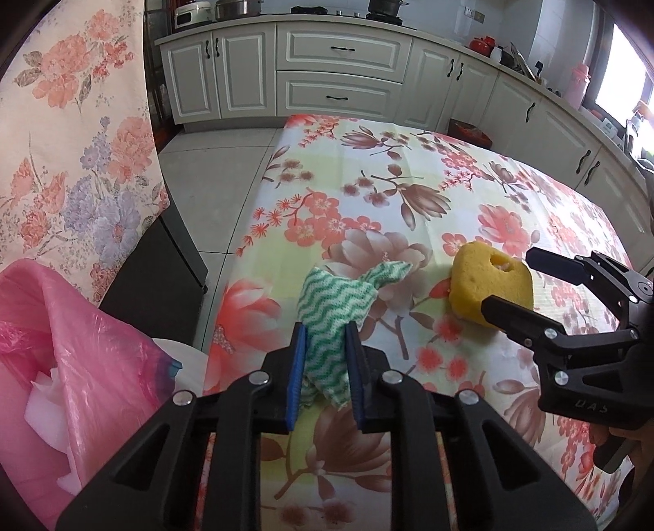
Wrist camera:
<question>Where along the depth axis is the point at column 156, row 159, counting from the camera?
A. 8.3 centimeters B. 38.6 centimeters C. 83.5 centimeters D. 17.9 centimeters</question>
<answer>B.</answer>
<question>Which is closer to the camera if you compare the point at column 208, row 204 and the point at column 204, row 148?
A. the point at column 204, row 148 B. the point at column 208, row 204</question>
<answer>B.</answer>
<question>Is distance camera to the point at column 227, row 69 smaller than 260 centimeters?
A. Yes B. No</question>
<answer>A.</answer>
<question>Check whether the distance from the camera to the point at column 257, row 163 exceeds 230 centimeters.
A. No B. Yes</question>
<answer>A.</answer>
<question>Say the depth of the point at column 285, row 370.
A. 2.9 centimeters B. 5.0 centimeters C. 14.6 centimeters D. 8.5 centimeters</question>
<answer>D.</answer>
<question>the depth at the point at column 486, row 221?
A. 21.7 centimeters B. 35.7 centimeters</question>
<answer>A.</answer>
